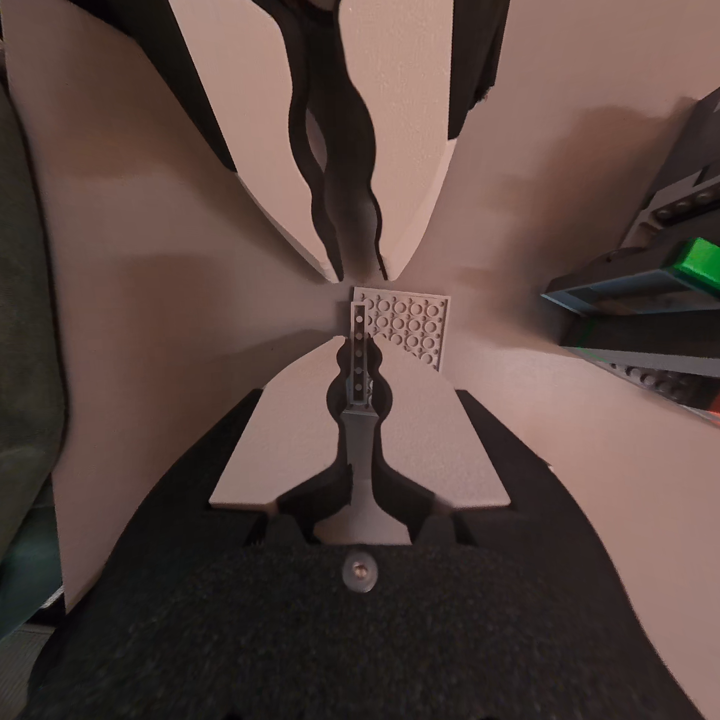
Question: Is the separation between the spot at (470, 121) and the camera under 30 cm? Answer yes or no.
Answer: yes

